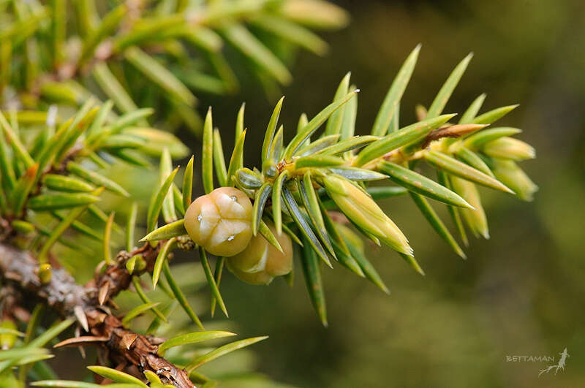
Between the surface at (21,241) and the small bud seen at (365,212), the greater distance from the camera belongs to the surface at (21,241).
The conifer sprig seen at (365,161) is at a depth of 8.4 cm.
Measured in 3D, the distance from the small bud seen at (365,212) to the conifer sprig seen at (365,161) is 0.8 cm.
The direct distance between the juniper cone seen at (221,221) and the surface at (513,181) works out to 3.8 cm.
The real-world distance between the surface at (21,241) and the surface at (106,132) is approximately 1.7 cm.
